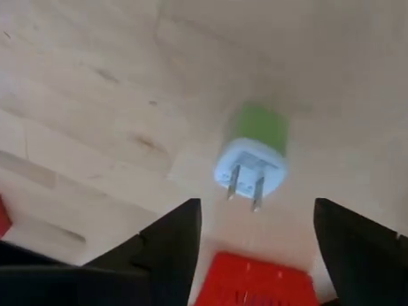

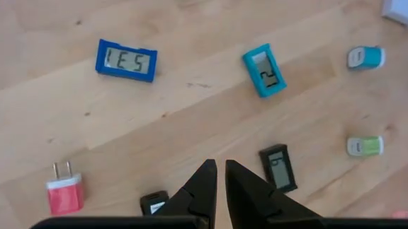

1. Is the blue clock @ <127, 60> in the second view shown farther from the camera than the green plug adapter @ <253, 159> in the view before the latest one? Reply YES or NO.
YES
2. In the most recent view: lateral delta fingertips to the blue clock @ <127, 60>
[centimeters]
left: 8.9
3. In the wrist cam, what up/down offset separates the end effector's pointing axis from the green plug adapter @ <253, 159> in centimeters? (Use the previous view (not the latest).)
up: 1.1
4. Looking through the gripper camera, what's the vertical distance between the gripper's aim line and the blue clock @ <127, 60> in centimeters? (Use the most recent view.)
up: 3.9
